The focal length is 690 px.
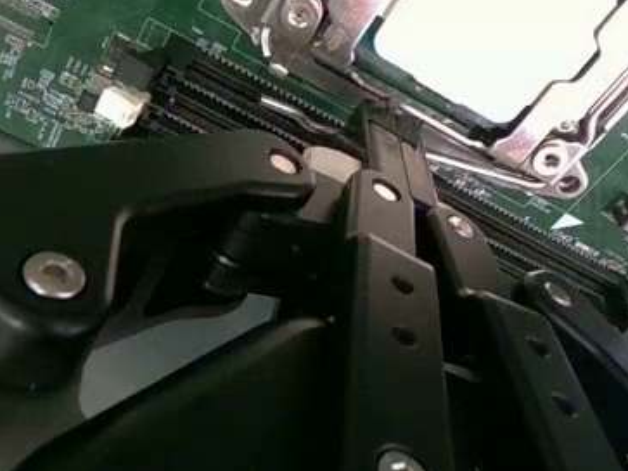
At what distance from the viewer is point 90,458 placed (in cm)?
6.4

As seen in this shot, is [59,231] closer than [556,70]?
Yes

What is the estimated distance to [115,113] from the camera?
5.73 inches

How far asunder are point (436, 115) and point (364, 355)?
0.095 meters

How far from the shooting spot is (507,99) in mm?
152

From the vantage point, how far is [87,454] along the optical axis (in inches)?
2.55

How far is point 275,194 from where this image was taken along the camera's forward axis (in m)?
0.108

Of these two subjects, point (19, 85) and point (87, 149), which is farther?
point (19, 85)

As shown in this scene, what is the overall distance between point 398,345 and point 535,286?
0.149ft

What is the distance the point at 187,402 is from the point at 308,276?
4.4 cm

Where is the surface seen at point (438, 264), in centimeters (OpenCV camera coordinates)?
(2.1, 0.5, 11.4)

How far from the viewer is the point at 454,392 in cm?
9.5

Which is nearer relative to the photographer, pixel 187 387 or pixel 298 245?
pixel 187 387

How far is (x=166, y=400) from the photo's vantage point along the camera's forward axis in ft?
0.239

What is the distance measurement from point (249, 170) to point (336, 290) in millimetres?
25

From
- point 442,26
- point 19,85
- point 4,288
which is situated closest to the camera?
point 4,288

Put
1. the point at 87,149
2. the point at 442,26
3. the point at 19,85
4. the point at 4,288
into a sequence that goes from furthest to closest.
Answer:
the point at 19,85 > the point at 442,26 > the point at 87,149 > the point at 4,288

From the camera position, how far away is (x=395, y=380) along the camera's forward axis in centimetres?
7.8

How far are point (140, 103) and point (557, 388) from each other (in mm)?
101

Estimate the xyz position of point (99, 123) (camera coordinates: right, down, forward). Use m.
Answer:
(-0.053, -0.028, 0.169)

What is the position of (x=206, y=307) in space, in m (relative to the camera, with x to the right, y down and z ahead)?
(-0.018, 0.012, 0.116)

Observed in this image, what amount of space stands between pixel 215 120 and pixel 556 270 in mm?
101

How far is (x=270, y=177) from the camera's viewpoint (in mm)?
108
